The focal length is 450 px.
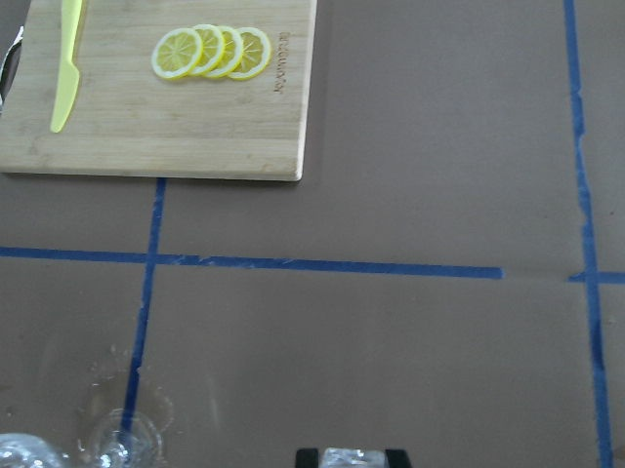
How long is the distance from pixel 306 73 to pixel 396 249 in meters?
0.195

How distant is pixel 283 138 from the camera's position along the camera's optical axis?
0.430 m

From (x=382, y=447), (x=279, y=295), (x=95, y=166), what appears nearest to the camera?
(x=382, y=447)

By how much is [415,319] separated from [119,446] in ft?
0.929

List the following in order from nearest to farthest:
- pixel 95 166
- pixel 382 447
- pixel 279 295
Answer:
pixel 382 447, pixel 279 295, pixel 95 166

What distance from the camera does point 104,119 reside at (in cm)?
46.3

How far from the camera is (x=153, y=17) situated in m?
0.488

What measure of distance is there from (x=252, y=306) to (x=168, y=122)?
0.668 feet

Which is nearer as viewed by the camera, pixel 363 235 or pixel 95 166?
pixel 363 235

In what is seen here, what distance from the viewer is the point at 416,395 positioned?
0.377 meters

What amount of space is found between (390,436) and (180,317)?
212 millimetres

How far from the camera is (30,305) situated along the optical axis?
0.441m

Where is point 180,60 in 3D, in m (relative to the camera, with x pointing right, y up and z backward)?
(-0.136, 0.175, -0.459)

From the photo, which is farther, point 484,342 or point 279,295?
point 279,295

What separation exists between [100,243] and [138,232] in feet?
0.133

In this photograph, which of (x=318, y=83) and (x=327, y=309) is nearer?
(x=327, y=309)

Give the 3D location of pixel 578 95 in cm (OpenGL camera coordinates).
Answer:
(24.8, 12.9, -42.2)

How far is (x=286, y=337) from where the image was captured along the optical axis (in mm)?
402

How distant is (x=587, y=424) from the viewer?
1.167 ft

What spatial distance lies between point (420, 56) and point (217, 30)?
0.207 metres

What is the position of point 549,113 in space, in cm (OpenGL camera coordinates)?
(22.0, 11.1, -42.1)

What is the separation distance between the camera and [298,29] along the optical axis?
0.458 m

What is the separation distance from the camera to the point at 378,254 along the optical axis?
409mm
